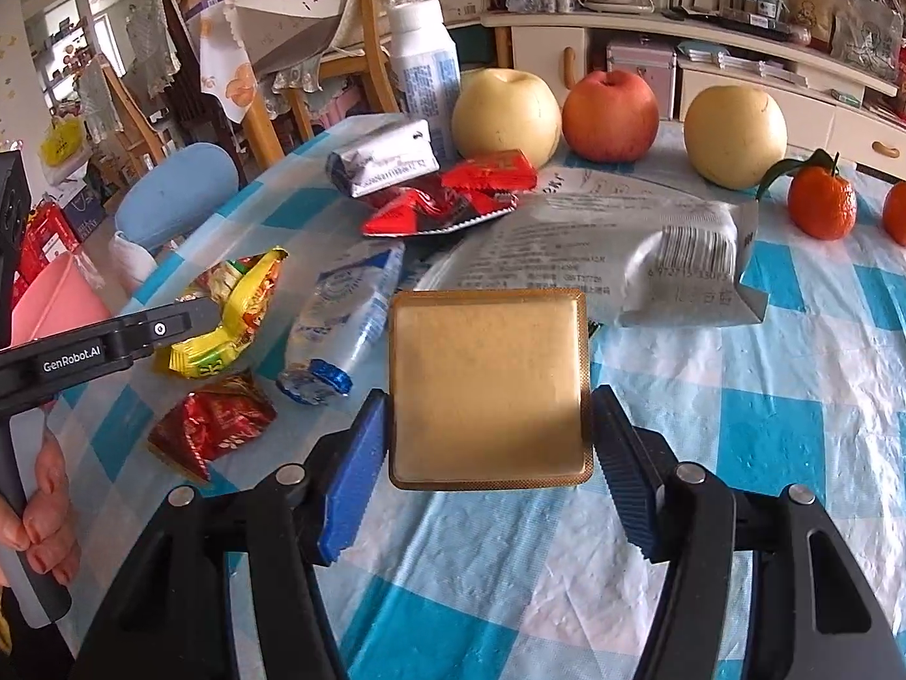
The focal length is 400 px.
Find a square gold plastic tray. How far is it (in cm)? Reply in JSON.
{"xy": [487, 369], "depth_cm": 11.1}
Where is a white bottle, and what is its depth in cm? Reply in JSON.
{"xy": [422, 52], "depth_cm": 24.8}
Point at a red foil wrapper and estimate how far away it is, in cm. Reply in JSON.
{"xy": [227, 414], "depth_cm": 14.4}
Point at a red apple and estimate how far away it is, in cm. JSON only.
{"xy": [611, 113], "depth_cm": 25.3}
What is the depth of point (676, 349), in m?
0.168
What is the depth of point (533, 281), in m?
0.149
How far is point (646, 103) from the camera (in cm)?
25.1
